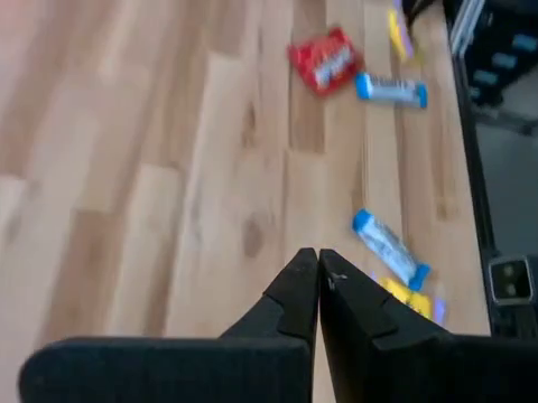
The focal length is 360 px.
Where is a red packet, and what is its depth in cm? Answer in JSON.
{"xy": [327, 62], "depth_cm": 41.5}
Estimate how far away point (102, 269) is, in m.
0.291
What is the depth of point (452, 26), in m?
0.517
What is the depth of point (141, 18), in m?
0.383
